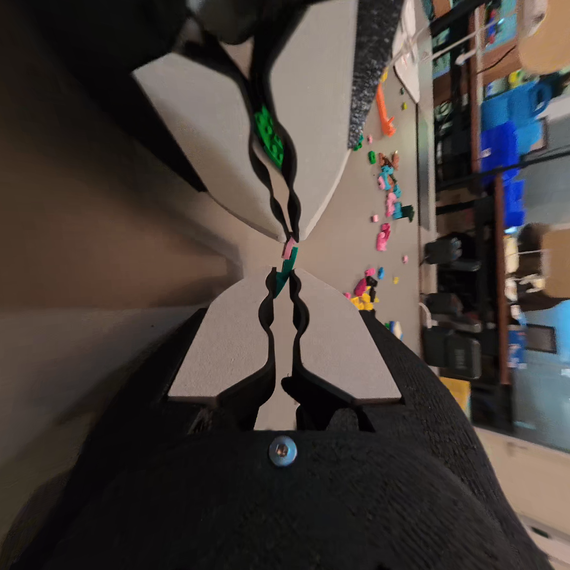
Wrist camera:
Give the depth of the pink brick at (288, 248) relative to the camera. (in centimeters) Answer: Approximately 13.3 centimeters.
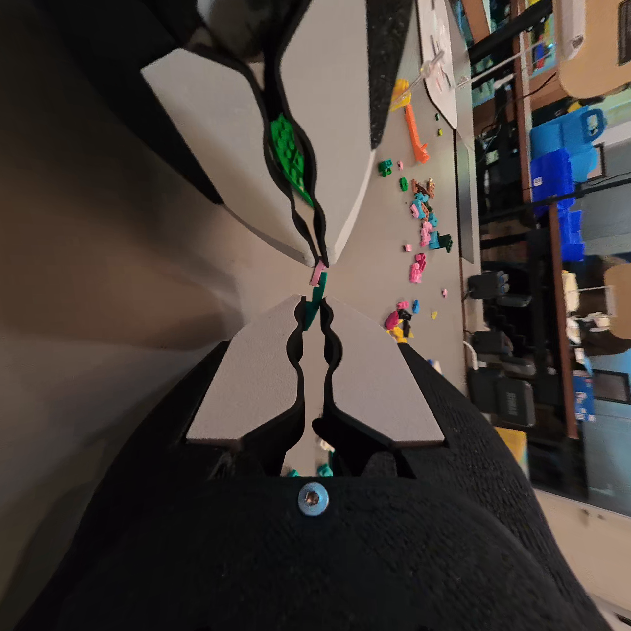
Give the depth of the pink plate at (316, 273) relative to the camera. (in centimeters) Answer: Approximately 13.7 centimeters.
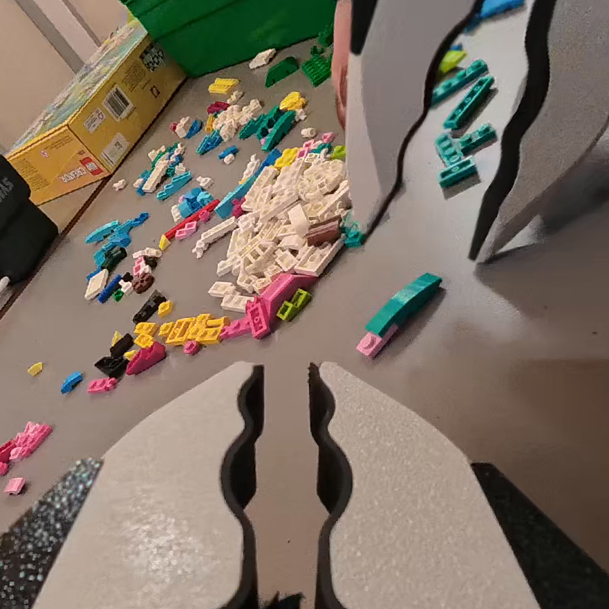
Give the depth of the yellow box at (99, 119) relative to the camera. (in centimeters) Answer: Approximately 60.3 centimeters.
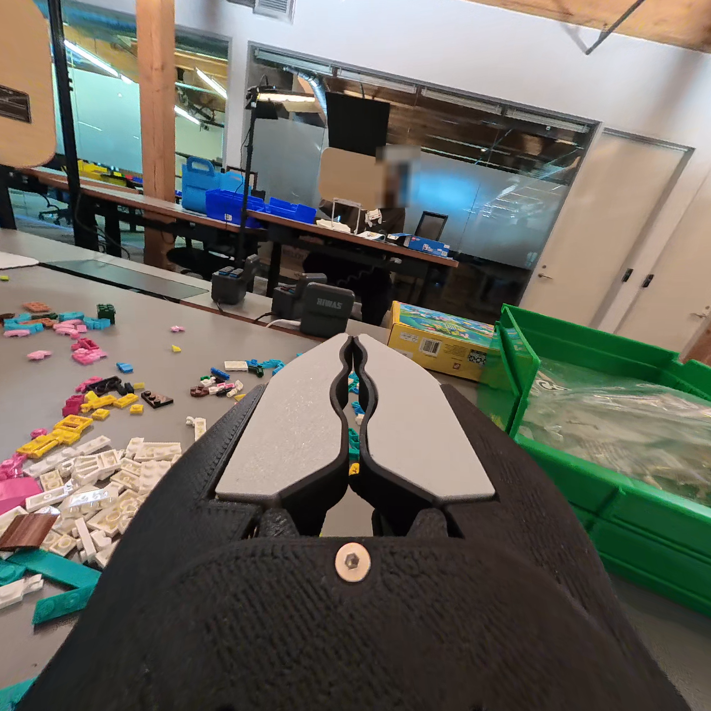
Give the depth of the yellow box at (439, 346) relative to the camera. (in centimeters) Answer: Approximately 46.4 centimeters.
